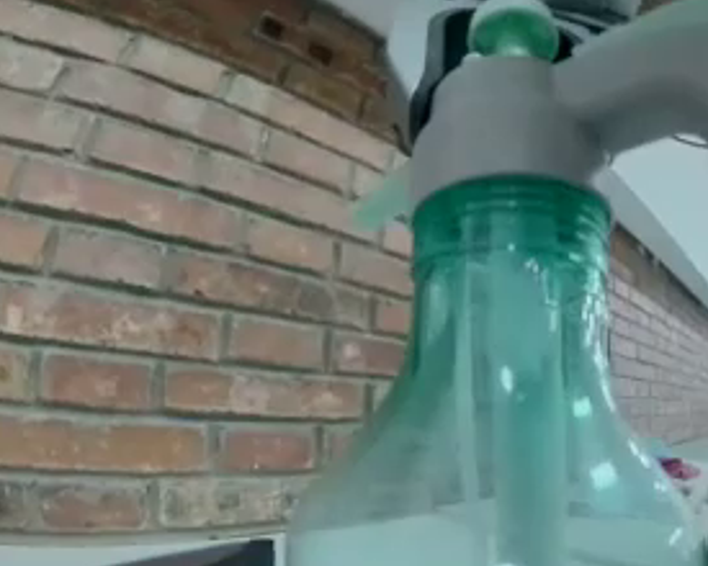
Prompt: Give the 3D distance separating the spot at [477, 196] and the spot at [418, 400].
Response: Roughly 49 millimeters.

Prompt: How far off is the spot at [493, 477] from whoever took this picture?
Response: I'd say 55 millimeters.

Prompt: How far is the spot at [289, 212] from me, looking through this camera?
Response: 499 millimeters from the camera.

